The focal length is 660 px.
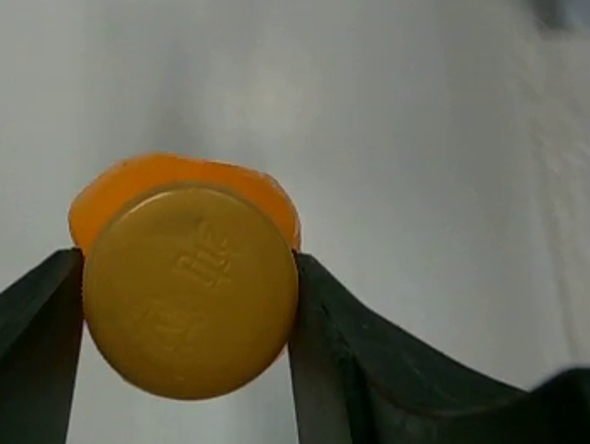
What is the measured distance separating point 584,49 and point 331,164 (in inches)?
7.67

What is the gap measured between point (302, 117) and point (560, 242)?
0.189 metres

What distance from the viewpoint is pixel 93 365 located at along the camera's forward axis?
43.7cm

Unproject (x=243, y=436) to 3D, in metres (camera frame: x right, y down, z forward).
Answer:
(-0.033, 0.135, 0.422)

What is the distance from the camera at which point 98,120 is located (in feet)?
1.597

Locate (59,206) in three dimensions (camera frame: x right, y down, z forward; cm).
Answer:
(-17.2, -1.1, 46.9)

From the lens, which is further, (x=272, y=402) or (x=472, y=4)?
(x=472, y=4)

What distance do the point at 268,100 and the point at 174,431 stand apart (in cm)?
23.9

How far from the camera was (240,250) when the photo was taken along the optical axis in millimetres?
121

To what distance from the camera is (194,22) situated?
1.664 feet

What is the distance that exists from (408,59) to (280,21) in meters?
0.101

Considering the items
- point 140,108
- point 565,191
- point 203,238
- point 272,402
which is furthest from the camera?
point 140,108

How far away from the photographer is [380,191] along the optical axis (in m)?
0.464

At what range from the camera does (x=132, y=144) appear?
18.92 inches

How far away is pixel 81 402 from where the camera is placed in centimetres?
43.0

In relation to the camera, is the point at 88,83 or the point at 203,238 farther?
the point at 88,83

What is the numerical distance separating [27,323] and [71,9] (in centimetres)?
48.2

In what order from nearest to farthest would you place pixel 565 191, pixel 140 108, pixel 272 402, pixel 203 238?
pixel 203 238, pixel 272 402, pixel 565 191, pixel 140 108

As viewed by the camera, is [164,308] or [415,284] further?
[415,284]

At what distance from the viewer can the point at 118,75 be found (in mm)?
497

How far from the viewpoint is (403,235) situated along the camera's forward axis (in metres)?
0.455

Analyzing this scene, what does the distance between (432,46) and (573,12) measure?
100 millimetres

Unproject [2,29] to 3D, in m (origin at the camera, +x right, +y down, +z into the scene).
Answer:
(-0.242, -0.159, 0.514)
